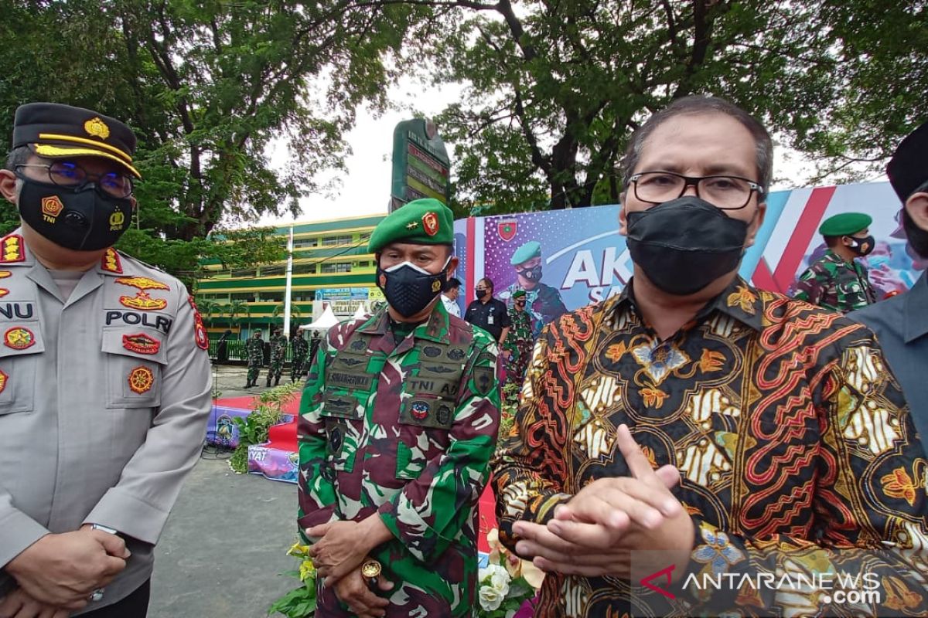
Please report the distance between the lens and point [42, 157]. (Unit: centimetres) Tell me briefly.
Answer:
85.6 centimetres, roughly.
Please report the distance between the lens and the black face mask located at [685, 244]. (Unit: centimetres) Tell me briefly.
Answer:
60.9 centimetres, roughly.
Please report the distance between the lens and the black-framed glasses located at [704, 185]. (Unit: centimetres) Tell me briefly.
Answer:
63.4 centimetres, roughly.
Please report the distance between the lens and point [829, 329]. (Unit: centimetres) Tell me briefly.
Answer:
58.2 centimetres, roughly.
